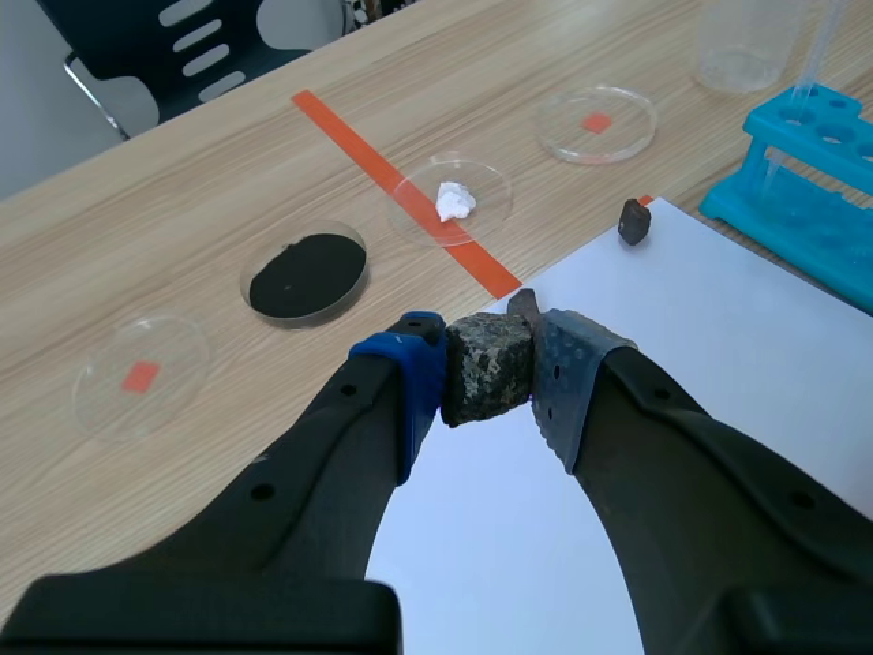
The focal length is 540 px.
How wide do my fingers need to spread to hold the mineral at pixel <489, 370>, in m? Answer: roughly 0.024 metres
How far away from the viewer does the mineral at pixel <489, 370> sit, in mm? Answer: roughly 138 millimetres
